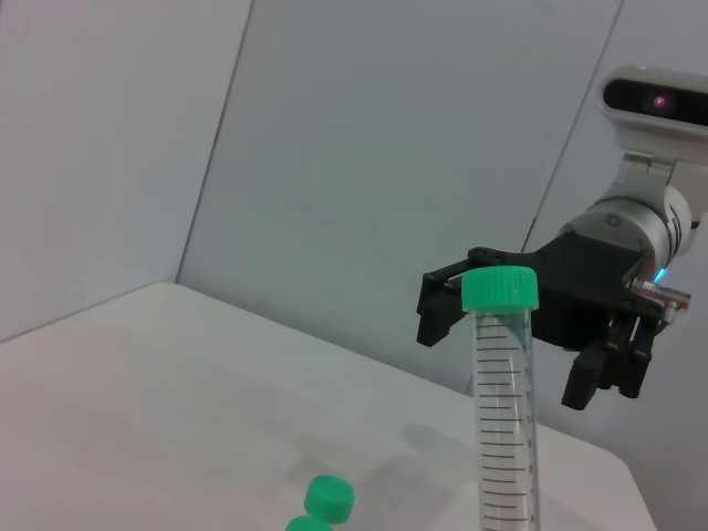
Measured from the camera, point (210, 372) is 623 mm away.
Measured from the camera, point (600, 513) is 621 mm away.
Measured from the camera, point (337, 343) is 829 mm away.
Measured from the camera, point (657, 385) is 772 mm away.
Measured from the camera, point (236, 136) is 809 mm away.
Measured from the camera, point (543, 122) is 746 mm away.
